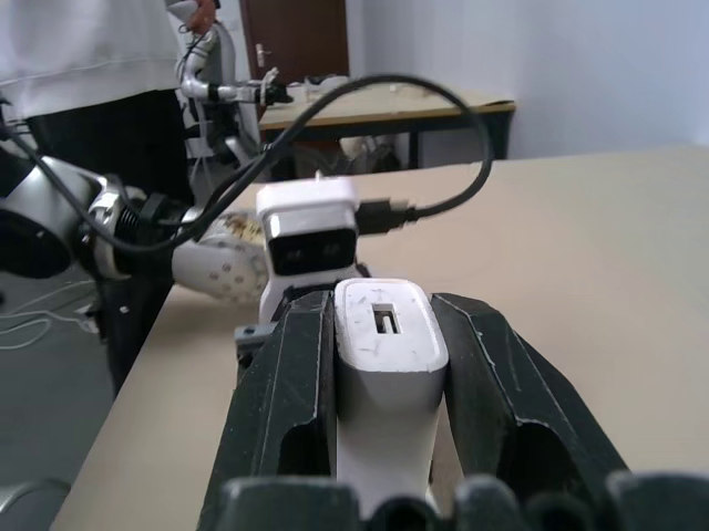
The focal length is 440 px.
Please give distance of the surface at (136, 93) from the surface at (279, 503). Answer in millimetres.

1027 mm.

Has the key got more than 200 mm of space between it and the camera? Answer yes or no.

Not in frame.

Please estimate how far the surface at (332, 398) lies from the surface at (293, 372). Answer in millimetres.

11 mm.

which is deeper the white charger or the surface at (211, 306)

The surface at (211, 306).

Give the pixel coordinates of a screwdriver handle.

Not in view.

